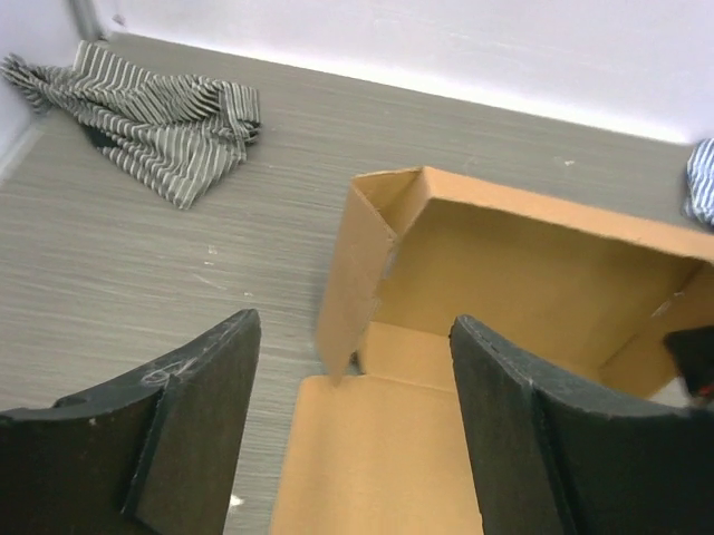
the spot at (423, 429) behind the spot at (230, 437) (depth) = 11.0 inches
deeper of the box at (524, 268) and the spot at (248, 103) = the spot at (248, 103)
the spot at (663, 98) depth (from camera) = 27.8 inches
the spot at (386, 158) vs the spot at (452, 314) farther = the spot at (386, 158)
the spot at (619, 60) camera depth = 26.1 inches
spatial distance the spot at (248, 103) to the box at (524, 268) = 14.3 inches
